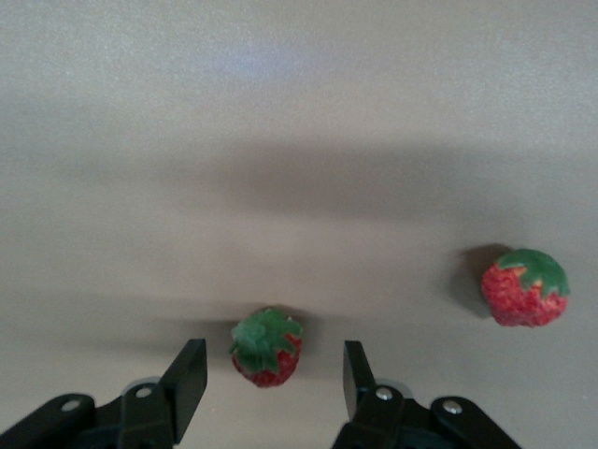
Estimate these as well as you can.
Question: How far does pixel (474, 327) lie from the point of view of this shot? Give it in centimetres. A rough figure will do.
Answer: approximately 18 centimetres

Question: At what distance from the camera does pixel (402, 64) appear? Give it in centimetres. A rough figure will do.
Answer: approximately 14 centimetres

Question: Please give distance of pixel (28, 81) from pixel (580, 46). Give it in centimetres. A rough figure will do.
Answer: approximately 21 centimetres

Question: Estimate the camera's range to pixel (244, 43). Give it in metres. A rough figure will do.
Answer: approximately 0.13 metres

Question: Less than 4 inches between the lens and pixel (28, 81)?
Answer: no

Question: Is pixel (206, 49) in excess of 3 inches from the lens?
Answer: yes

